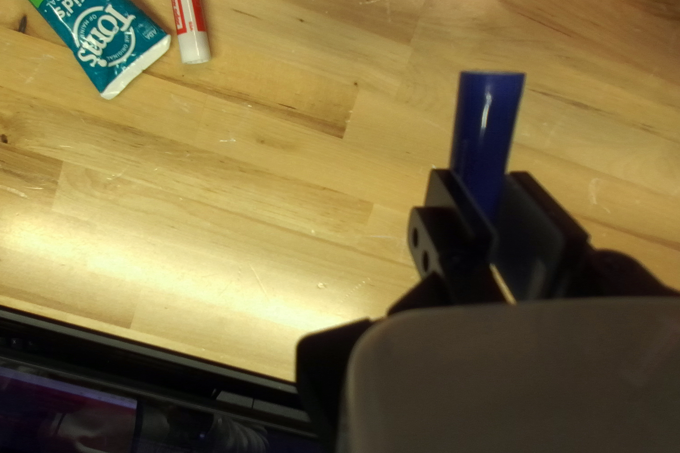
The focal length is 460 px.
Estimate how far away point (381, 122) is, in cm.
31.2
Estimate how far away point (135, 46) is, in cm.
28.1
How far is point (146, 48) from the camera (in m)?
0.284
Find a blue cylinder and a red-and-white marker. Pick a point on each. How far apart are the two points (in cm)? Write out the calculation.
Blue cylinder: at (489, 94), depth: about 13.4 cm
Red-and-white marker: at (191, 28), depth: about 27.8 cm
Offset across the image: about 13.9 cm
Depth offset = 27.8 - 13.4 = 14.4 cm
Total distance = sqrt(offset across the image^2 + depth offset^2) = sqrt(13.9^2 + 14.4^2) = 20.0 cm
